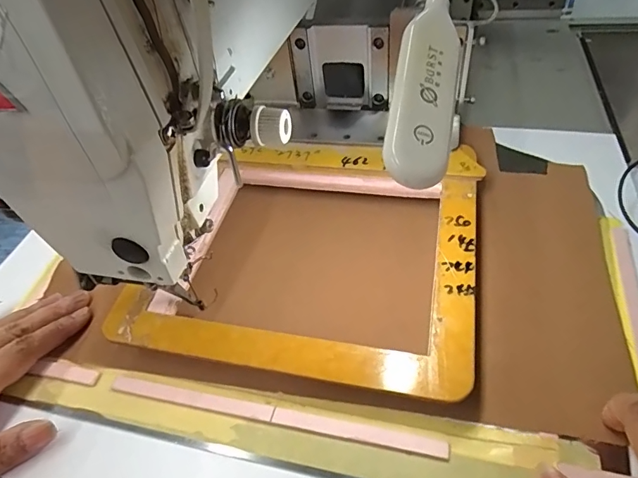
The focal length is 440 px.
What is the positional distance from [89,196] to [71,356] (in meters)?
0.170

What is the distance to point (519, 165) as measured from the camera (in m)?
0.392

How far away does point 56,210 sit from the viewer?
203 mm

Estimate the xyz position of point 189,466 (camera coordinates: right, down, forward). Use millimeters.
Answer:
(-74, 130, 251)

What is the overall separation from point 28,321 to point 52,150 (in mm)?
198

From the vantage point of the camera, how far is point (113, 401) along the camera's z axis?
28.0 centimetres

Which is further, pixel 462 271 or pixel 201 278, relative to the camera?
pixel 201 278

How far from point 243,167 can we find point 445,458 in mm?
274

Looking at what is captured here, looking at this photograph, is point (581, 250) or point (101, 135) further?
point (581, 250)

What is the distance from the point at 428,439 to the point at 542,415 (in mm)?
66

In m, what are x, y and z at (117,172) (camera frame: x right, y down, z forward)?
(-0.079, -0.026, 0.172)

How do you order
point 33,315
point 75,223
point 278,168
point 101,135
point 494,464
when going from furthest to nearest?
point 278,168
point 33,315
point 494,464
point 75,223
point 101,135

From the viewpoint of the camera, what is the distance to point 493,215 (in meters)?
0.353

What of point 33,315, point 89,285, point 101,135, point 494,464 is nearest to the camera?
point 101,135

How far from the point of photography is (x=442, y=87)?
197mm

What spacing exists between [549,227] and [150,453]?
323 millimetres

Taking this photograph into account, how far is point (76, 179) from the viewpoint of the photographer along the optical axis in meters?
0.179

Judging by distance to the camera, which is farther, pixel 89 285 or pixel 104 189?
pixel 89 285

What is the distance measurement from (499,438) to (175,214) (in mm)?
210

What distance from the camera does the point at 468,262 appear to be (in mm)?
295

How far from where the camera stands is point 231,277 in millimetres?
342

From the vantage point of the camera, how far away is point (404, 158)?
0.610 feet

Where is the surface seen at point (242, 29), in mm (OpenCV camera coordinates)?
(-41, -113, 236)
